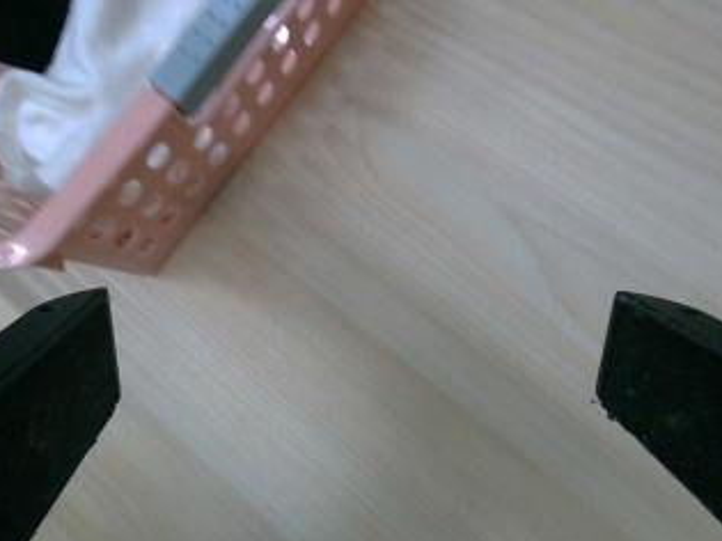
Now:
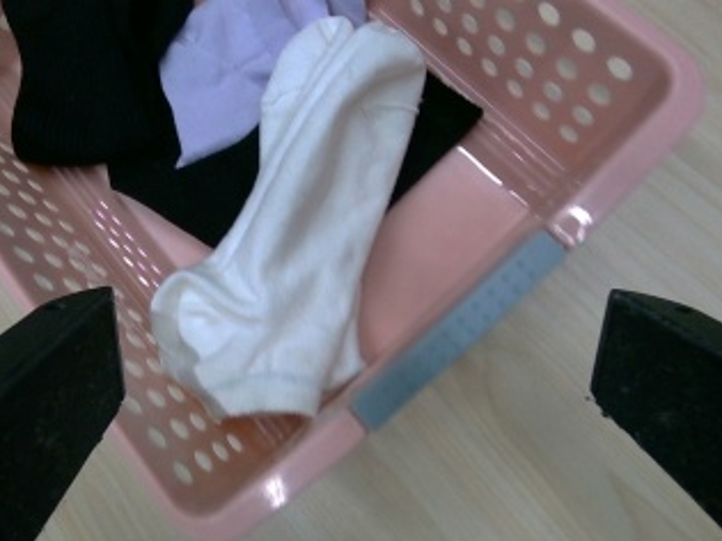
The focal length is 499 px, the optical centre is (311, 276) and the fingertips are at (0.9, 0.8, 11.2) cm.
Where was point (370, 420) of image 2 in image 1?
[173, 91]
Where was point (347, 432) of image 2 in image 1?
[146, 104]
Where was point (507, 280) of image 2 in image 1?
out of view
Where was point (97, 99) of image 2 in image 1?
out of view
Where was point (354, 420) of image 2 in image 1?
[151, 89]
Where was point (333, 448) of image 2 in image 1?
[134, 125]
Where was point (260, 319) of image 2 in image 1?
[96, 101]
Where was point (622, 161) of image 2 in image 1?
out of view
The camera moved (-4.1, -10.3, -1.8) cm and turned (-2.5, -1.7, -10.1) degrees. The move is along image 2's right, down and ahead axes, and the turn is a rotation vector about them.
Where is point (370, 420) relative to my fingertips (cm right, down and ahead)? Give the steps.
In image 1: (173, 91)
Lens distortion: small
With the camera's turn undone = (173, 91) rotated by (2.5, 1.7, 10.1) degrees = (223, 47)
Disparity in y = 47 - 420 = -373 px
Pixels from centre = 47 - 276 = -229 px
Depth = (focal length * move down - pixels from centre * move ahead) / disparity = (499 * (-10.3) - (-229) * (-1.8)) / (-373) = (-5139.7 - 412.2) / (-373) = -5551.9 / (-373) = 14.9 cm
Right of the camera = (x - centre x) * depth / focal length = (370 - 311) * 14.9 / 499 = 1.8 cm
Down from the camera = (y - centre y) * depth / focal length = (420 - 276) * 14.9 / 499 = 4.3 cm
From the fingertips = (right, down, depth) - fingertips = (1.8, 4.3, 14.9) - (0.9, 0.8, 11.2) = (0.9, 3.5, 3.7) cm
Between the fingers? no
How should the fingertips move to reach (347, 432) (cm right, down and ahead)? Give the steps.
In image 1: (146, 104)
Lens distortion: small
With the camera's turn undone = (146, 104) rotated by (2.5, 1.7, 10.1) degrees = (194, 56)
Disparity in y = 56 - 432 = -376 px
Pixels from centre = 56 - 276 = -220 px
Depth = (focal length * move down - pixels from centre * move ahead) / disparity = (499 * (-10.3) - (-220) * (-1.8)) / (-376) = (-5139.7 - 396) / (-376) = -5535.7 / (-376) = 14.7 cm
Right of the camera = (x - centre x) * depth / focal length = (347 - 311) * 14.7 / 499 = 1.1 cm
Down from the camera = (y - centre y) * depth / focal length = (432 - 276) * 14.7 / 499 = 4.6 cm
From the fingertips = (right, down, depth) - fingertips = (1.1, 4.6, 14.7) - (0.9, 0.8, 11.2) = (0.2, 3.8, 3.5) cm
Between the fingers? no
